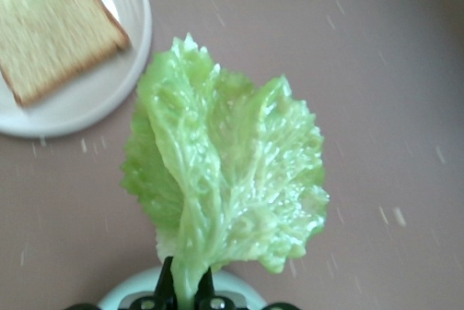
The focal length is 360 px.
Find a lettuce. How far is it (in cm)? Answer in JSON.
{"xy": [223, 168], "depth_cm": 13.8}
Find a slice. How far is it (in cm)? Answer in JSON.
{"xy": [34, 11], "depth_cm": 31.1}
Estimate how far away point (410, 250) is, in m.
0.368
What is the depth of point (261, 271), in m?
0.354
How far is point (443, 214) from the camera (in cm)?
37.2
